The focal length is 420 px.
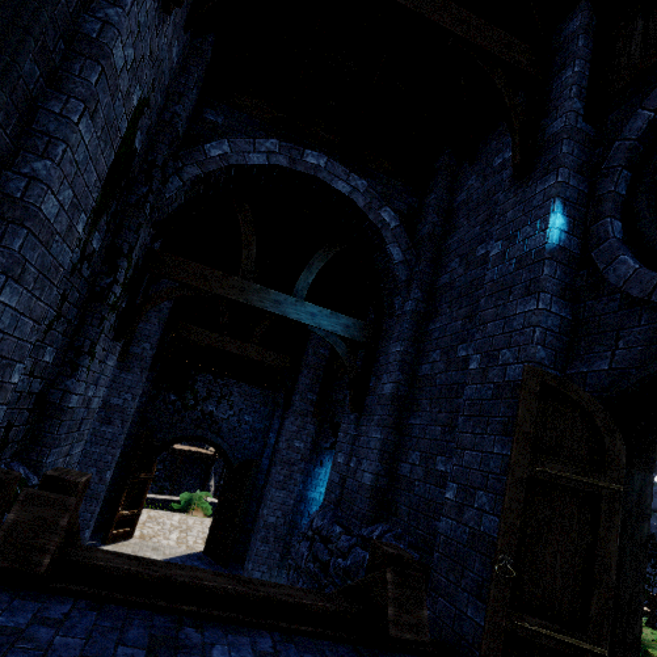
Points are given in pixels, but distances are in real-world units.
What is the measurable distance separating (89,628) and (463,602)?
10.4ft

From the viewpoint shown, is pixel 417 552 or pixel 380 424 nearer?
pixel 417 552

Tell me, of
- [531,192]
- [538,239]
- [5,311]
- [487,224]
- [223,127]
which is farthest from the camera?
[223,127]

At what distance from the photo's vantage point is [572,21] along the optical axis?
218 inches

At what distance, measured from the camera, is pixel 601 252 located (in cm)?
420

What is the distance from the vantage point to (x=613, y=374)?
12.4 ft

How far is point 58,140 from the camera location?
3149mm

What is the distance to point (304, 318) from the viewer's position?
775 centimetres

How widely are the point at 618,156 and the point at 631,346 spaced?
6.66ft

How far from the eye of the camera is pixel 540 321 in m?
4.28

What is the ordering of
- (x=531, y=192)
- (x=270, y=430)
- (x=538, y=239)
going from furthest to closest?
1. (x=270, y=430)
2. (x=531, y=192)
3. (x=538, y=239)

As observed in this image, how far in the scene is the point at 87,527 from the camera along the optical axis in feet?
34.0

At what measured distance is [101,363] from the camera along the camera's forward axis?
20.9ft

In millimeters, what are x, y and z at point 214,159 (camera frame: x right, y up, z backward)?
(-1856, 2718, -6810)

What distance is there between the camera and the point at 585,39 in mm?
5259

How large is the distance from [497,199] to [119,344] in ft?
21.5

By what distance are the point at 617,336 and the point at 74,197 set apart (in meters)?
4.93

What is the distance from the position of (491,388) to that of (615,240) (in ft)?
5.94

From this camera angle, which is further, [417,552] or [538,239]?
[417,552]

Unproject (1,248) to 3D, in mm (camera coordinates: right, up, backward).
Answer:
(-2320, 563, -2889)

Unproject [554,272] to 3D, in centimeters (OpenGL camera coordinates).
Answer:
(230, 57, -445)

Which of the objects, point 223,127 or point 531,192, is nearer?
point 531,192

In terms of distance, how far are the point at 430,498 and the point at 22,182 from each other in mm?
5369
